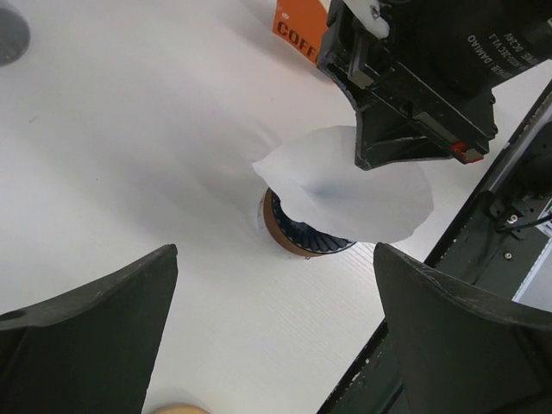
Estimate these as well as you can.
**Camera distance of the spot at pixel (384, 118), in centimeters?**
The spot at pixel (384, 118) sits about 20.0 centimeters away.

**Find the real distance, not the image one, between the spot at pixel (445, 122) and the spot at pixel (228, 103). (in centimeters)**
It's about 36.2 centimeters.

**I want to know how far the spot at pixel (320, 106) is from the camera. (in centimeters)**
Estimated at 49.0 centimeters.

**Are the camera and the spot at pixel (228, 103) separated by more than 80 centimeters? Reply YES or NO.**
NO

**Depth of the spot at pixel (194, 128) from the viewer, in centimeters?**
Estimated at 45.9 centimeters.

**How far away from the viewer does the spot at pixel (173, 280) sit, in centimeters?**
Close to 14.5 centimeters.

